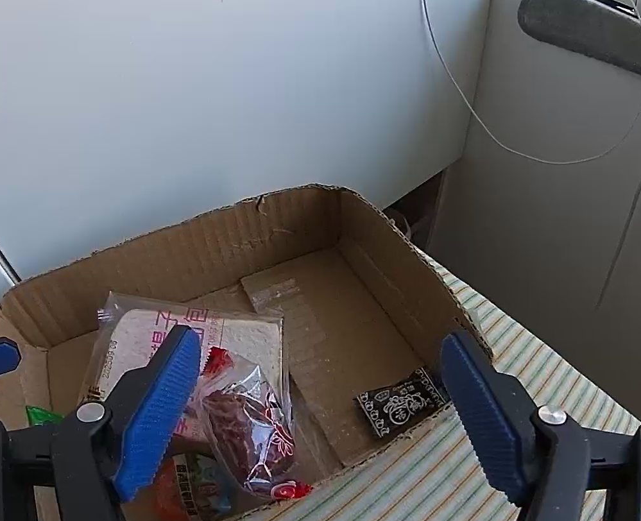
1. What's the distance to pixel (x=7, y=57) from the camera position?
approximately 5.8 in
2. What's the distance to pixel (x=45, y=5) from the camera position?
approximately 5.7 in
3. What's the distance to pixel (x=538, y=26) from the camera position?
approximately 15.4 in
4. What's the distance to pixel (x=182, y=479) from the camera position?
approximately 6.6 in
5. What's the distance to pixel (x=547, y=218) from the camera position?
approximately 20.9 in
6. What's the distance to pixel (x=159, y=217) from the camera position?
approximately 11.6 in
